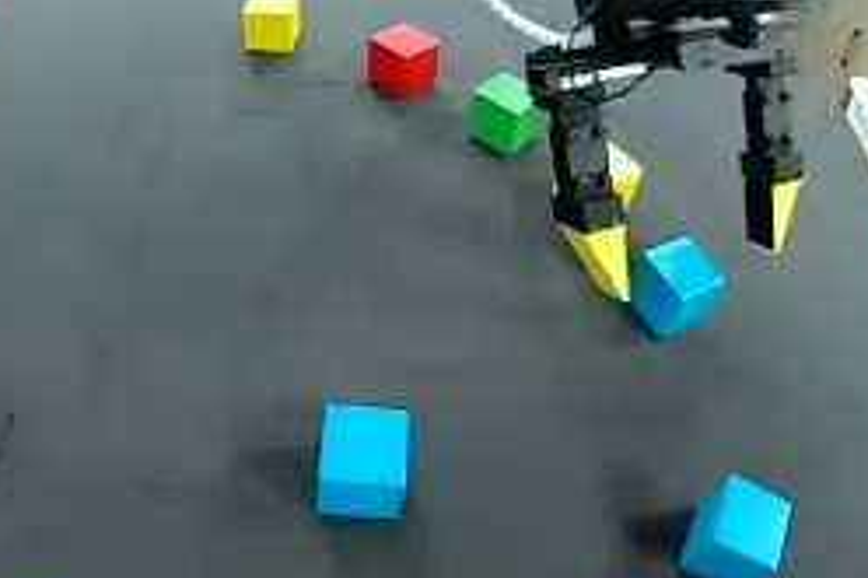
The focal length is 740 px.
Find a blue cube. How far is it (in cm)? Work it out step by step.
Position in the image: (369, 436)
Opposite edges: (360, 515), (368, 407)
Size in pixels = √((368 - 360)² + (515 - 407)²) = 108 px
True size ≈ 3.8 cm
Depth = focal length × true size / size in pixels = 740 × 3.8 / 108 = 26.0 cm
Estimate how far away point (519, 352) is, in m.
0.313
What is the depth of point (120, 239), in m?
0.350
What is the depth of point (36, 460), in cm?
28.0
